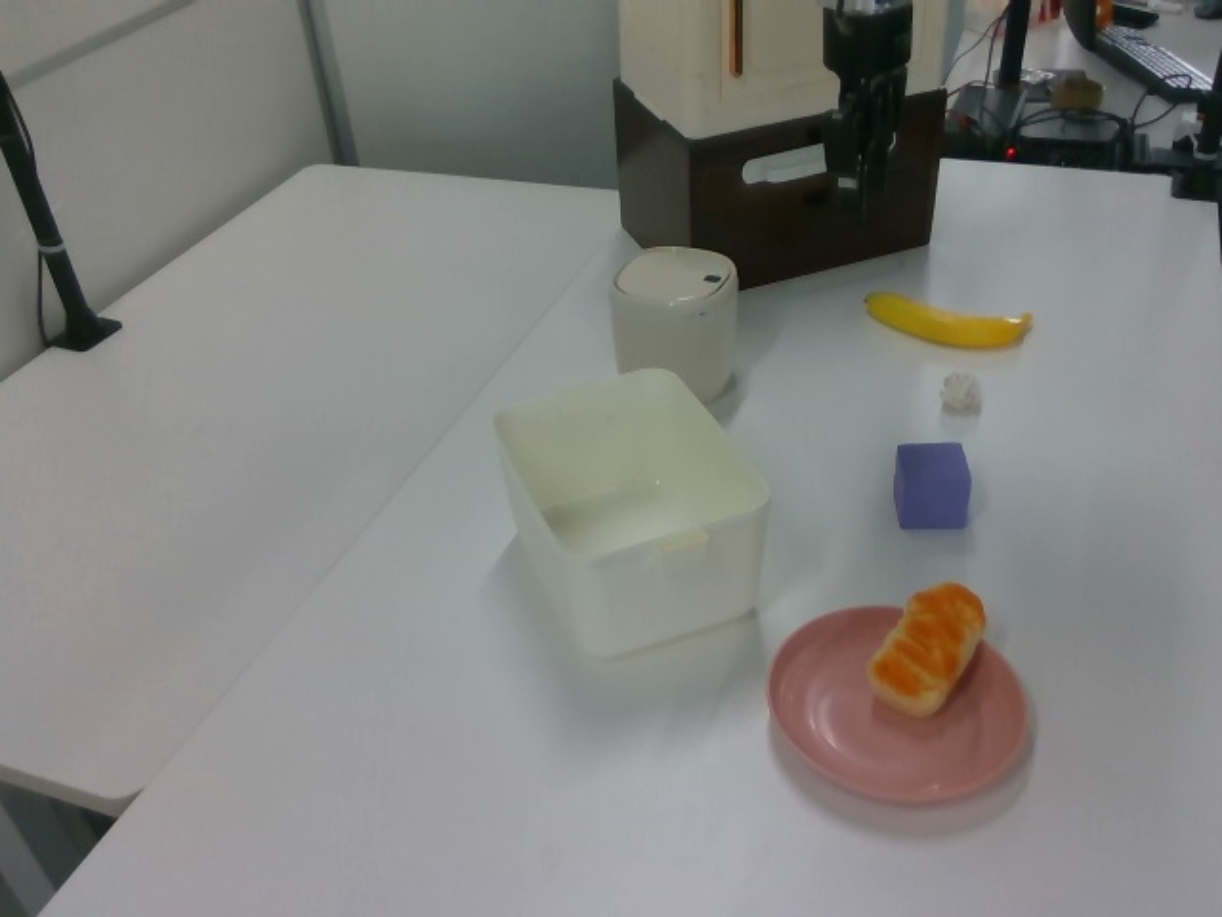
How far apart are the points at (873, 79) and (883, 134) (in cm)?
7.4
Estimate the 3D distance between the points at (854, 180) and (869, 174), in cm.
7.2
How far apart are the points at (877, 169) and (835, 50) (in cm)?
14.4
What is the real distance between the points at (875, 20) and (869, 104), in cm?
7.3
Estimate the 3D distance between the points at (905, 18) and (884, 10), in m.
0.020
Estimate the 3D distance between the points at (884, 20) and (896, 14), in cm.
1.7
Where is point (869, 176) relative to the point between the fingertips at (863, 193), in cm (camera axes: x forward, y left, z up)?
1.7, -0.9, 2.0
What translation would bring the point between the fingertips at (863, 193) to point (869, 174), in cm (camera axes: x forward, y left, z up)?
1.5, -0.9, 2.2
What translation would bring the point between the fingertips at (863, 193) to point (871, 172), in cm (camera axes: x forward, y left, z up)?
1.3, -1.0, 2.3
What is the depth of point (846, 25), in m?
0.971
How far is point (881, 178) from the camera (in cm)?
110.0
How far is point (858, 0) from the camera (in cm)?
94.5
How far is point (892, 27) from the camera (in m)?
0.965
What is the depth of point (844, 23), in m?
0.970
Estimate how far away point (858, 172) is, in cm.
103.7
